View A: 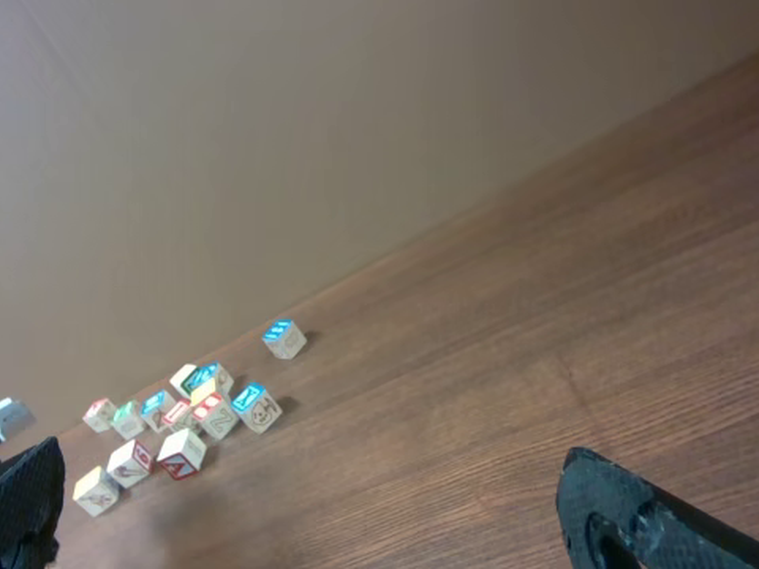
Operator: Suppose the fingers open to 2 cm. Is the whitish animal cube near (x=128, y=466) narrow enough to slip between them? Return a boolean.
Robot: false
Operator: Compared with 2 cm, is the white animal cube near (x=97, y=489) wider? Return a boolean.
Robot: true
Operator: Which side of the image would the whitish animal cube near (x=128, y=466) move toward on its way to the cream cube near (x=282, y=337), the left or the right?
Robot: right
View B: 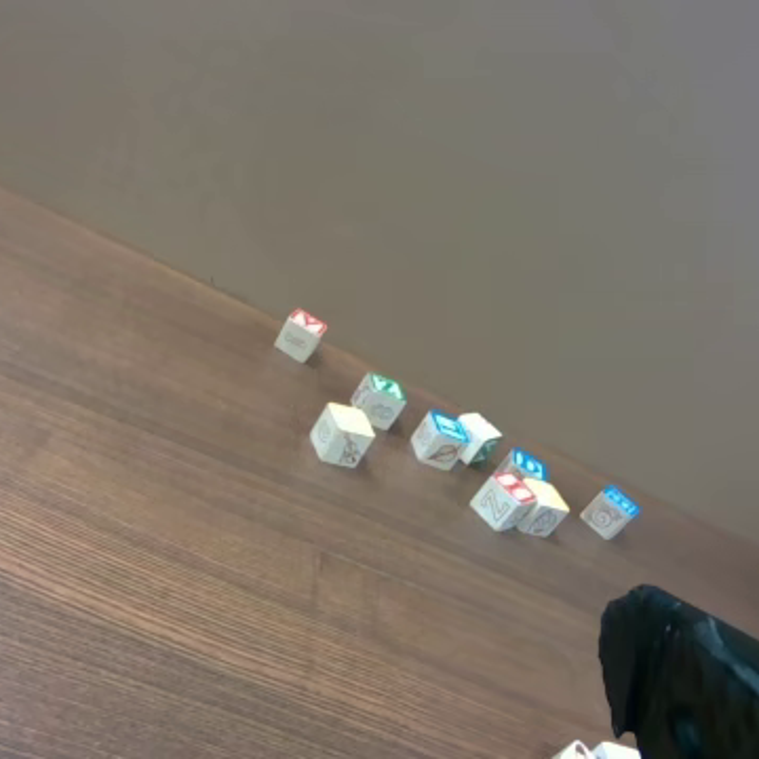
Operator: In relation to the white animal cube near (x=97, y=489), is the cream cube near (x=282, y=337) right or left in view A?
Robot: right
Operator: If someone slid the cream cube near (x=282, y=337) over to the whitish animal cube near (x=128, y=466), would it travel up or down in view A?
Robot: down
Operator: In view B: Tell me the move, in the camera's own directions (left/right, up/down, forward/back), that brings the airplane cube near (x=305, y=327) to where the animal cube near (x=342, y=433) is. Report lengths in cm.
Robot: 2.3 cm to the right, 7.8 cm down, 10.8 cm back
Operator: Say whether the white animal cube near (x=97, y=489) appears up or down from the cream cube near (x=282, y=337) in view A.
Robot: down
